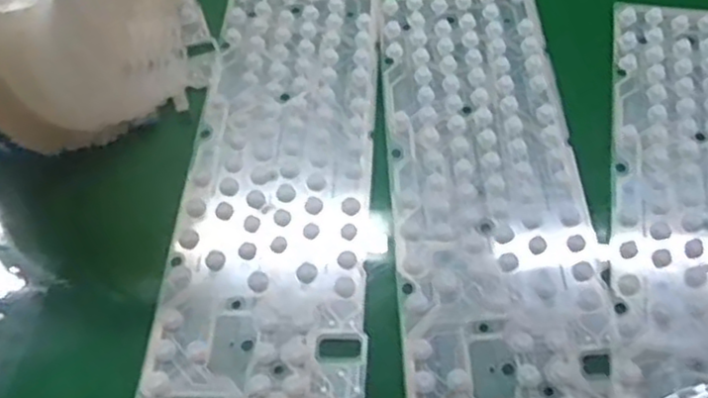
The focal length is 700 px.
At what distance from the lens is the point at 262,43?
20.99 inches

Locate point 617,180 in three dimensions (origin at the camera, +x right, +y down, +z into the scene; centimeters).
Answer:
(16.7, -1.1, 44.0)

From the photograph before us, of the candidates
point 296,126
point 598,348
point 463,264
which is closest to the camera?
point 598,348

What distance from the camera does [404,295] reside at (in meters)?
0.406

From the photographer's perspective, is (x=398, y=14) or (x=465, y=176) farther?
(x=398, y=14)

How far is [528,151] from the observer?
0.458 metres

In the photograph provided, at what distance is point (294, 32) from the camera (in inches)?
21.18

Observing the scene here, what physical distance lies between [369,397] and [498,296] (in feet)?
0.312

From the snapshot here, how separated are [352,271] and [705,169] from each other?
0.231 metres

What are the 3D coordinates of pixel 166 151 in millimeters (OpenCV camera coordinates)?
(-133, -33, 506)

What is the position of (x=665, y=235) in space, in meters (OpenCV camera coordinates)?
(0.186, 0.022, 0.411)

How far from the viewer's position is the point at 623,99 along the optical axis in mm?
475

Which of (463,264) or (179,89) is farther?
(179,89)

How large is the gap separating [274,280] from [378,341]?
2.92 inches

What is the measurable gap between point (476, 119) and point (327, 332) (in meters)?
0.183

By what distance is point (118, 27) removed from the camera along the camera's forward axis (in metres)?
0.481

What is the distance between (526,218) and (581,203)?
0.037 metres

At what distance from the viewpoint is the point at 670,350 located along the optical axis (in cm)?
37.0

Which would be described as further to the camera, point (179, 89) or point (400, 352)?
point (179, 89)

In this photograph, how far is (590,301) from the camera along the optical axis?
393mm

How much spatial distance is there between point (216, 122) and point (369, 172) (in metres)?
0.118

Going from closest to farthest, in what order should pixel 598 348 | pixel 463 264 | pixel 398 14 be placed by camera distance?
pixel 598 348 → pixel 463 264 → pixel 398 14

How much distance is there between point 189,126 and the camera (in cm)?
50.8
